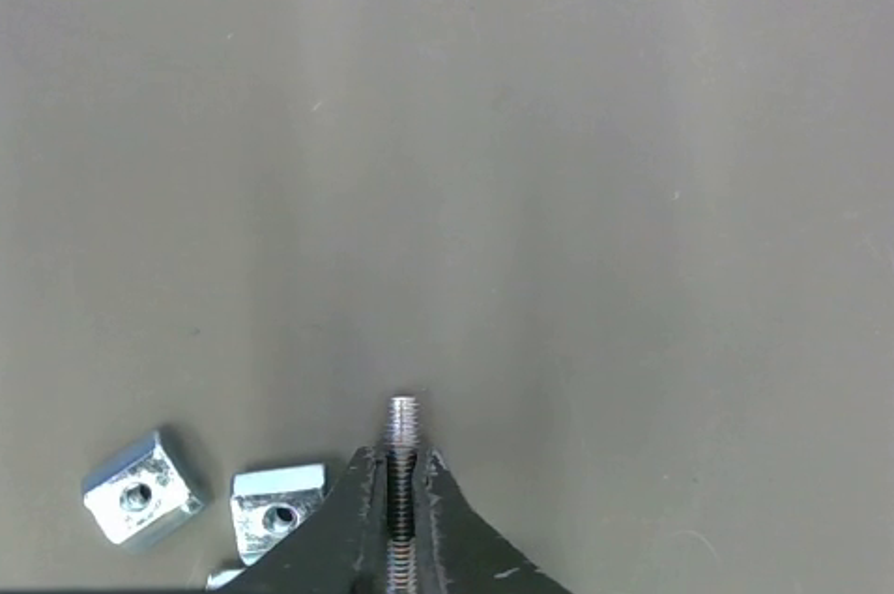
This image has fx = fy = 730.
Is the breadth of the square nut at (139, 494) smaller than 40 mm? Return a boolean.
True
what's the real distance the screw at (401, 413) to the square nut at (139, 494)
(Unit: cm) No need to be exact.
~6 cm
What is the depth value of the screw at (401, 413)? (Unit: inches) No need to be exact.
~6 in
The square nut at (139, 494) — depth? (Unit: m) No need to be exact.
~0.15 m
